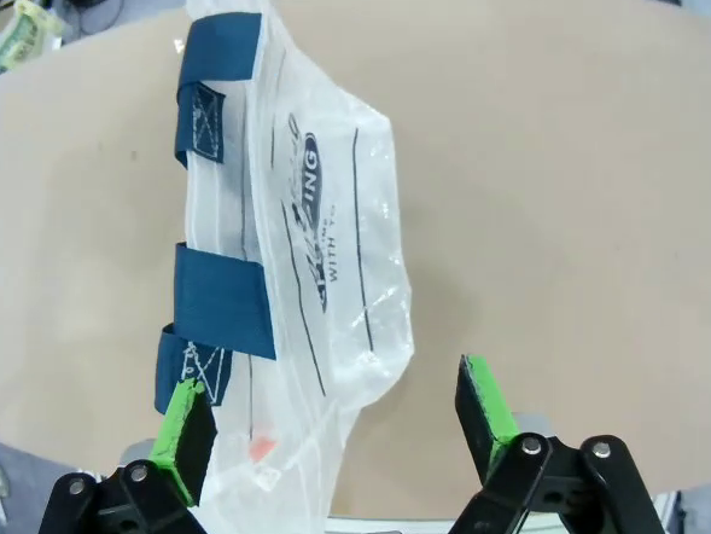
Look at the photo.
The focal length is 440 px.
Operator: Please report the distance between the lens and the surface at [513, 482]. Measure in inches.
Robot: It's about 3.2in away.
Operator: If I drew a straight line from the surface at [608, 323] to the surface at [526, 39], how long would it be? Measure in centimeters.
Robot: ~31.7cm
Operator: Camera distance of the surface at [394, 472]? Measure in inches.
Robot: Roughly 17.0in from the viewpoint.
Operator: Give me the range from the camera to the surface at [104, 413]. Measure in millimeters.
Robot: About 487mm from the camera.
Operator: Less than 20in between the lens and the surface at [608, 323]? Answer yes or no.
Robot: Yes
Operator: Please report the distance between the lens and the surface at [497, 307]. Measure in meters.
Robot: Roughly 0.418m.
